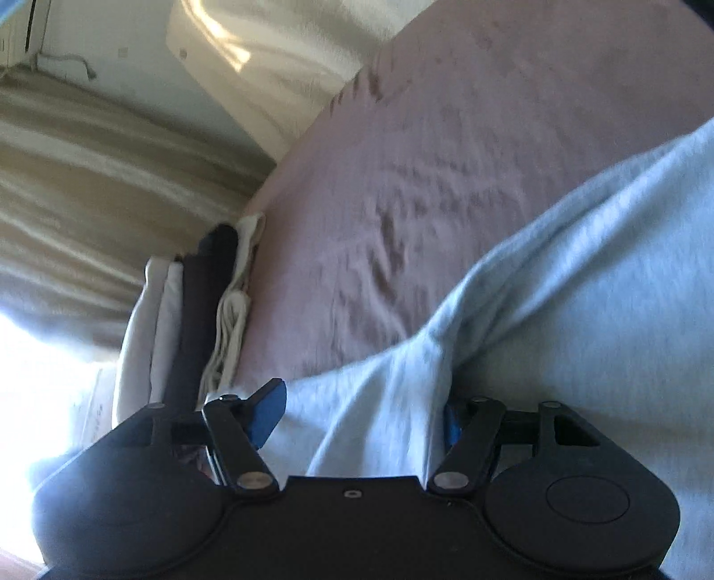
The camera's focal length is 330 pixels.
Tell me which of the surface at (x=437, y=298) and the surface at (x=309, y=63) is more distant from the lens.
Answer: The surface at (x=309, y=63)
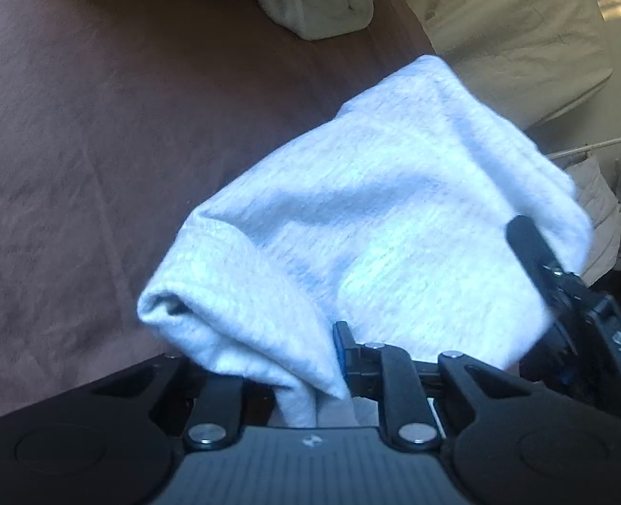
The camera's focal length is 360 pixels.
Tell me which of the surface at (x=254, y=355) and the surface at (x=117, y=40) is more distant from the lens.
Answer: The surface at (x=117, y=40)
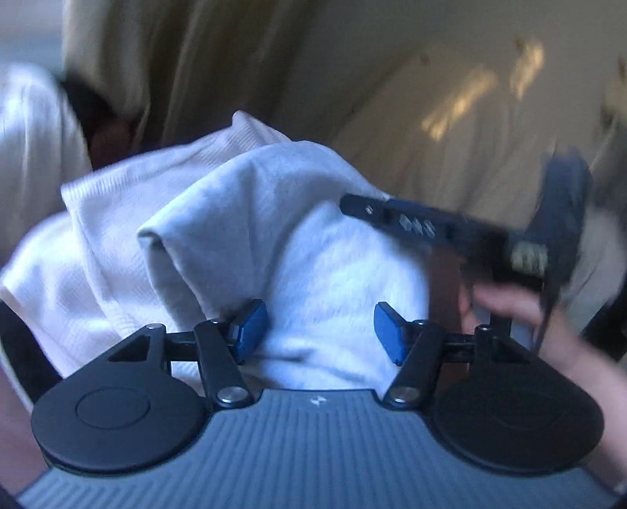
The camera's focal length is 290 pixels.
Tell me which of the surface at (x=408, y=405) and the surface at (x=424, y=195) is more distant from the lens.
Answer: The surface at (x=424, y=195)
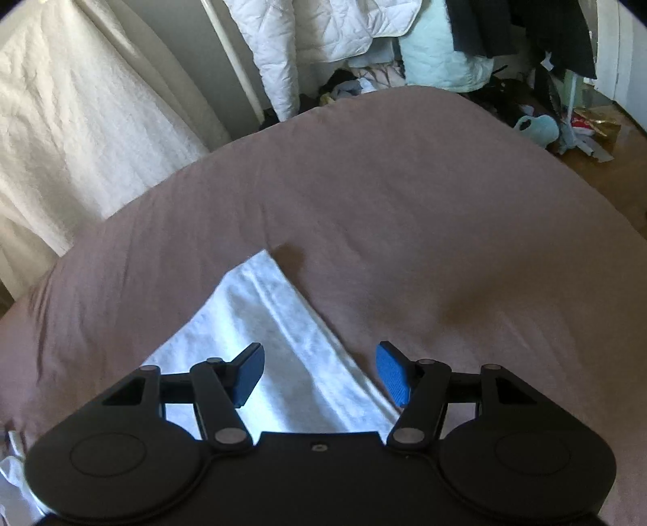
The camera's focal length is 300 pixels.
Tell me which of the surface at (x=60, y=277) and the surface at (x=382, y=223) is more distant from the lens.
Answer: The surface at (x=60, y=277)
